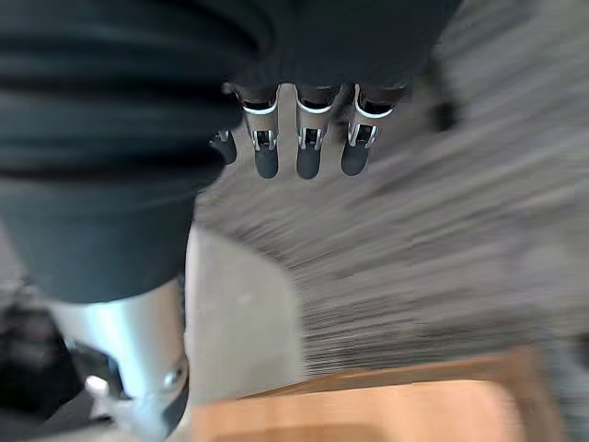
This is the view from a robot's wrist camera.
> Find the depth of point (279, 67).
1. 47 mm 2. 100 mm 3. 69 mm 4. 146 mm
3
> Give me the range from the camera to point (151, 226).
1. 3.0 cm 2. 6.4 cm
2
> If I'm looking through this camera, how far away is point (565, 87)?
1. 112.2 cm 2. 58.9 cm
2
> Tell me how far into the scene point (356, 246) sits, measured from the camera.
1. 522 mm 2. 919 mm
2
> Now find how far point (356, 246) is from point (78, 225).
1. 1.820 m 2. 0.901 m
2
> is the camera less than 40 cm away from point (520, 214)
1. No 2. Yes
1
